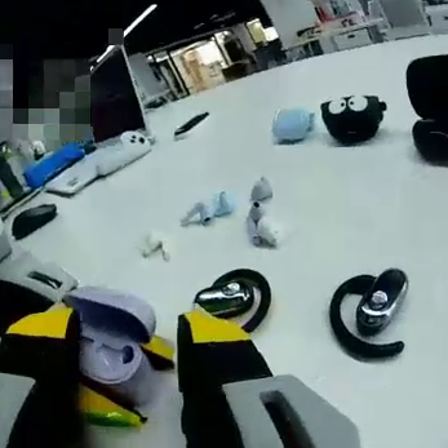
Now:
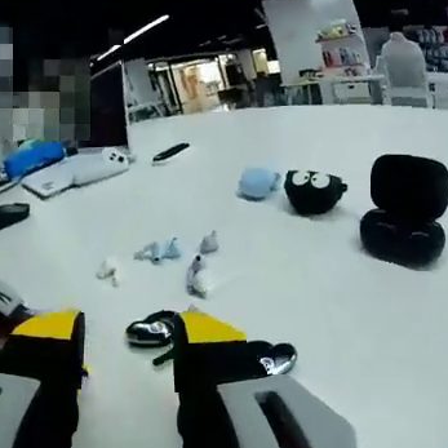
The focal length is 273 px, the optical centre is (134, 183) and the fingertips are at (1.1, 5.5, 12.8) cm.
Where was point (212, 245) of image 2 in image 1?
[266, 191]
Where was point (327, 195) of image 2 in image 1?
[368, 117]
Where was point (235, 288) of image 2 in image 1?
[305, 229]
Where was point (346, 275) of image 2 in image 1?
[416, 190]
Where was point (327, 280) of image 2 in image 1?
[399, 199]
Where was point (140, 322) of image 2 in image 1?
[207, 290]
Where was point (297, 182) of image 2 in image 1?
[335, 111]
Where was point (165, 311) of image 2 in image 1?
[236, 270]
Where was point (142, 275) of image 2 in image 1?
[195, 240]
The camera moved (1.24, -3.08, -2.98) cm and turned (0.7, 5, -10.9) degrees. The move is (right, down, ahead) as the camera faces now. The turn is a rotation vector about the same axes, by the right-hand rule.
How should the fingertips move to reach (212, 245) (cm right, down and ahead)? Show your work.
Match in image 1: (266, 191)
Lens distortion: large, but it mostly cancels out here
With the camera's turn undone = (266, 191) rotated by (-0.7, -5, 10.9) degrees = (234, 216)
Shift in y = 216 − 245 = -29 px
Pixels from centre = 216 − 183 = 33 px
Depth = (focal length × move down − pixels from centre × move ahead) / shift = (273 × (-3.08) − 33 × (-2.98)) / (-29) = (-840.84 − (-98.34)) / (-29) = -742.5 / (-29) = 25.6 cm
Right of the camera ≈ 7.7 cm
Down from the camera ≈ 6.1 cm
Offset = (right, down, depth) − fingertips = (7.7, 6.1, 25.6) − (1.1, 5.5, 12.8) = (6.6, 0.6, 12.8) cm
Between the fingers? no
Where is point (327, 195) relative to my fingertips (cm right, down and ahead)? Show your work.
Match in image 1: (368, 117)
Lens distortion: too large to triangulate
Depth ≈ 22.9 cm
Right of the camera ≈ 19.8 cm
Down from the camera ≈ 1.2 cm
Offset = (right, down, depth) − fingertips = (19.8, 1.2, 22.9) − (1.1, 5.5, 12.8) = (18.7, -4.3, 10.1) cm
Between the fingers? no
